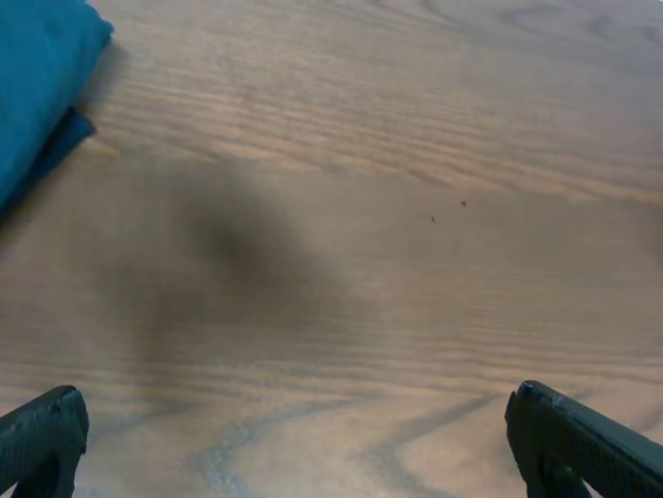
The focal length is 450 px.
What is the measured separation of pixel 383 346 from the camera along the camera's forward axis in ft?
1.076

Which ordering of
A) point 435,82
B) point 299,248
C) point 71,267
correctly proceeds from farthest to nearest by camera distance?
point 435,82
point 299,248
point 71,267

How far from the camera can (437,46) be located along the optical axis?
0.485 metres

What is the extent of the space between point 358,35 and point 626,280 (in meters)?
0.344

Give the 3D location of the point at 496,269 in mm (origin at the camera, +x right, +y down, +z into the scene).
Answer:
(138, 17, 387)

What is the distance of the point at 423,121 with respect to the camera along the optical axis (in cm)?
43.3

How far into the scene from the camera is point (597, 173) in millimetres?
474

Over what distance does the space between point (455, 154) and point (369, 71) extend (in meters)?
0.116

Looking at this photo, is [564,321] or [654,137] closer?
[564,321]

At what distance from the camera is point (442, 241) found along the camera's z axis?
38.2 cm

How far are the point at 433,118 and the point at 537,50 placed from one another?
0.652 feet

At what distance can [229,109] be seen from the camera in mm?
374

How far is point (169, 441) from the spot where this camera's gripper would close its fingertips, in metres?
0.206

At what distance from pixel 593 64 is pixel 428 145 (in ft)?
0.937

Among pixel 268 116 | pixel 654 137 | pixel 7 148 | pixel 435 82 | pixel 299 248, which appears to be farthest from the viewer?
pixel 654 137

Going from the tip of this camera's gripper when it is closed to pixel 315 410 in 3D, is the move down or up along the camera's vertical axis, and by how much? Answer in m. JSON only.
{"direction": "down", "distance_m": 0.072}

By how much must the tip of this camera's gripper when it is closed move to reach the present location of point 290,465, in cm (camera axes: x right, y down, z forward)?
(-1.8, 10.1, 18.3)

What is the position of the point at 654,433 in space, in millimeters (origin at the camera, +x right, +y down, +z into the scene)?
(250, 144, 365)

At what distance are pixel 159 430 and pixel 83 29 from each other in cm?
26.3

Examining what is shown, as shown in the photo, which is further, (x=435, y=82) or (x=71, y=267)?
(x=435, y=82)

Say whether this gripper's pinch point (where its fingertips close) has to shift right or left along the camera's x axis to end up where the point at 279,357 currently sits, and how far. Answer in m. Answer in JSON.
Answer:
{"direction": "left", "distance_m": 0.027}

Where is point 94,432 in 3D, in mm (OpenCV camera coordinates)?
(-139, 108, 252)

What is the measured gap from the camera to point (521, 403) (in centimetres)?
9.5

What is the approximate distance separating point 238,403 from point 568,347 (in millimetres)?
268

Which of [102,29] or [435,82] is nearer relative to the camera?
[102,29]

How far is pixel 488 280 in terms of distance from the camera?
1.244 ft

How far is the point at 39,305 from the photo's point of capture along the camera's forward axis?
0.884ft
